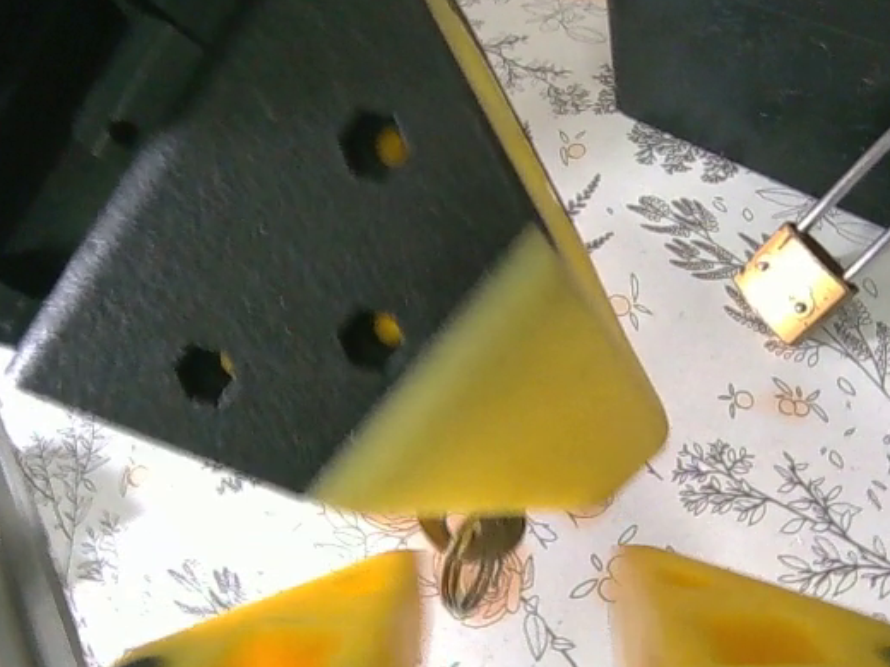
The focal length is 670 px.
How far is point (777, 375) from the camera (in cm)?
20.9
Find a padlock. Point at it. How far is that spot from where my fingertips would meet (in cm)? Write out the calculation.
Where the fingertips would meet: pixel (521, 580), depth: about 9.3 cm
Padlock: pixel (791, 283), depth: about 20.3 cm
Ahead = object depth - fingertip depth = 20.3 - 9.3 = 11.0 cm
Right of the fingertips: about 8.3 cm
Down from the fingertips: about -4.9 cm
Total distance = sqrt(ahead^2 + right^2 + down^2) = sqrt(11.0^2 + 8.3^2 + (-4.9)^2) = 14.6 cm
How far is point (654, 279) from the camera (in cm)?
23.4
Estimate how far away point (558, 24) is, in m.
0.307
